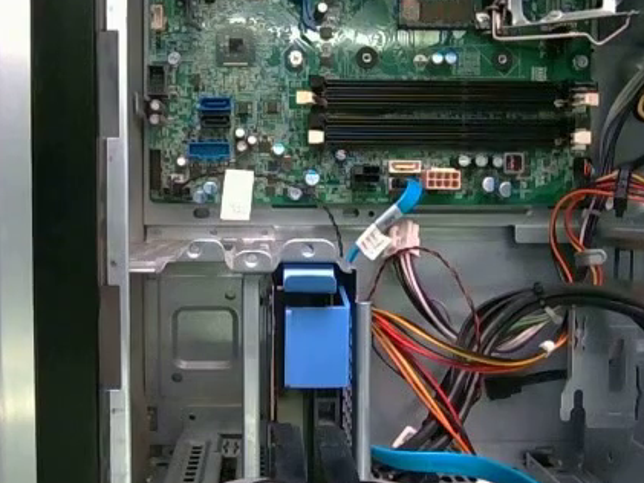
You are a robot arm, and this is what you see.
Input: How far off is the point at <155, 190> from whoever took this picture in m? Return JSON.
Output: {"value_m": 0.321}
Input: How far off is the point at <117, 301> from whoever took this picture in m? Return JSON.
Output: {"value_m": 0.179}
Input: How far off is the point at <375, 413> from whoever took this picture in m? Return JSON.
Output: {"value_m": 0.361}
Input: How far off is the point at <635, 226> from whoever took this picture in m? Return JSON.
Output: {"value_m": 0.313}
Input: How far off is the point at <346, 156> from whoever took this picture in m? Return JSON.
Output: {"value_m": 0.332}
